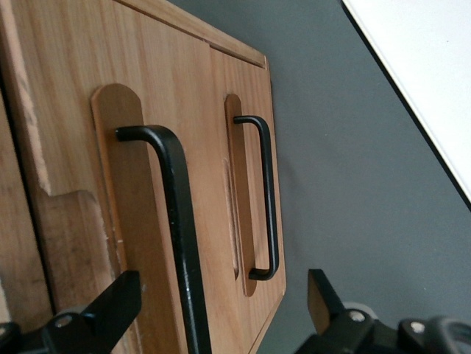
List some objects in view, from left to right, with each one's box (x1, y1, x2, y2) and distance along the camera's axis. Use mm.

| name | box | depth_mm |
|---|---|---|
| wooden cabinet | [0, 0, 286, 353] | 134 |
| white panel | [344, 0, 471, 200] | 301 |

